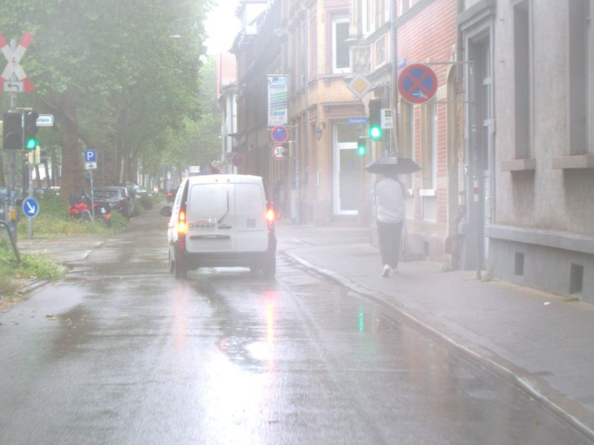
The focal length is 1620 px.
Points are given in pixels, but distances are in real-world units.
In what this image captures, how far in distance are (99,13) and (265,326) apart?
31197 mm

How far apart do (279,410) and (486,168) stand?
12.4 metres

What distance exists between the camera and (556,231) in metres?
20.0

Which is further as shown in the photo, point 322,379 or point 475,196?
point 475,196

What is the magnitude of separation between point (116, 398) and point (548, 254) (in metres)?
10.0

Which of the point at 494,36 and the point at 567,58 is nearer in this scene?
the point at 567,58

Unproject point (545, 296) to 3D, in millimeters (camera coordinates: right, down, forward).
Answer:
(3004, 889, 19665)

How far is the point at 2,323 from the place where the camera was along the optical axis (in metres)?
17.7

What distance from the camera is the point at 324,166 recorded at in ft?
181

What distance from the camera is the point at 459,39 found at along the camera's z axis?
27.7 m

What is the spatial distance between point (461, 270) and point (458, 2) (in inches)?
194

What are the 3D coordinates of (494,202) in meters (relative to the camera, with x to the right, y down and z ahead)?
(3.08, -0.31, 25.37)

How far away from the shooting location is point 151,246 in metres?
27.1

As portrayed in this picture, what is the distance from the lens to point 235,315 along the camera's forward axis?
27.1 meters

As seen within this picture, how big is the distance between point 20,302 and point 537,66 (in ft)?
24.9

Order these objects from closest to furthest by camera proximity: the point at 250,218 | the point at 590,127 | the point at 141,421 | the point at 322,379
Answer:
the point at 141,421
the point at 322,379
the point at 590,127
the point at 250,218

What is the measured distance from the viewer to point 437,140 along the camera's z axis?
30.4 metres

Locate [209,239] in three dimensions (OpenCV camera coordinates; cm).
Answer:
(-147, 28, 2695)

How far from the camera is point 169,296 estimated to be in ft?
73.2

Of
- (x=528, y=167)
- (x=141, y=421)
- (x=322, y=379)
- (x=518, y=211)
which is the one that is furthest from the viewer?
(x=518, y=211)

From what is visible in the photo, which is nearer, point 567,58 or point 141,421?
point 141,421

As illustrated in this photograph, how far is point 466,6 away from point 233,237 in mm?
5409

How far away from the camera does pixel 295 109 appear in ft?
214
